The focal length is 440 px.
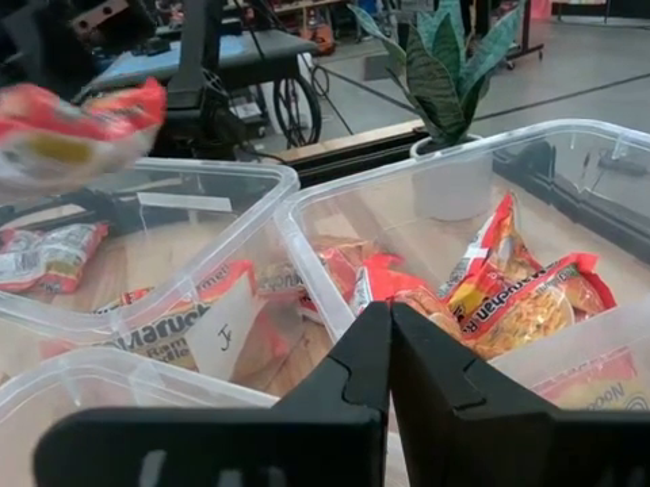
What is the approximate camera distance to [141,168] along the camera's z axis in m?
0.409

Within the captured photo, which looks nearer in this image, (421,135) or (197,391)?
(197,391)

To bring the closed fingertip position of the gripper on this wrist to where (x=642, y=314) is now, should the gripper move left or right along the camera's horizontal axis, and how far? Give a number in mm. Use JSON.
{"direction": "right", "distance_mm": 109}

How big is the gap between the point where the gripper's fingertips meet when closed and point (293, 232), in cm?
15.7

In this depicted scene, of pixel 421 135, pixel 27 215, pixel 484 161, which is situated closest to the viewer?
pixel 484 161

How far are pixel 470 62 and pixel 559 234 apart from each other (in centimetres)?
21.2

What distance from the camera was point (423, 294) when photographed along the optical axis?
0.866 ft

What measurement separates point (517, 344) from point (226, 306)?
0.178 m

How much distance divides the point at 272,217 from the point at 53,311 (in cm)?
13.5

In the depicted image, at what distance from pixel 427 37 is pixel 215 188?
28.8 centimetres

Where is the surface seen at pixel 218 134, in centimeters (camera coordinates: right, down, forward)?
(-14.2, -14.7, 60.0)

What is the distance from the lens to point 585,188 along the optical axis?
0.359m

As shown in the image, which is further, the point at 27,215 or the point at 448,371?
the point at 27,215

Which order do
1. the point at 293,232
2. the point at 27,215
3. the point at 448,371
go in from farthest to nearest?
the point at 27,215, the point at 293,232, the point at 448,371

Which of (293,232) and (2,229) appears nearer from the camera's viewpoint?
(293,232)

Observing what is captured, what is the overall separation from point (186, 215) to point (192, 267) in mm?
200

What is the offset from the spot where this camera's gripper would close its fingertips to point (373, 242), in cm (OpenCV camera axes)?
(2.3, -2.0, 23.6)

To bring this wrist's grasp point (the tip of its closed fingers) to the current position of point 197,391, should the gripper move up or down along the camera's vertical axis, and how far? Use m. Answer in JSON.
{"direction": "down", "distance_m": 0.037}

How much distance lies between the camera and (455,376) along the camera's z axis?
0.067m

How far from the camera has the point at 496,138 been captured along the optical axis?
33.9 cm

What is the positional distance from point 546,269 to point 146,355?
0.246 m

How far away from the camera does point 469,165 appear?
1.106ft

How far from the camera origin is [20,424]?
18.8cm

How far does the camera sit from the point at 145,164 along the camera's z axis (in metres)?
0.401

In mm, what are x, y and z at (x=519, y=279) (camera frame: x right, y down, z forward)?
(137, 25, 303)

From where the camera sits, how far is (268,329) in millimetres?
341

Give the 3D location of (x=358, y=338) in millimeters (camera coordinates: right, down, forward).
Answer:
(6, 18, 82)
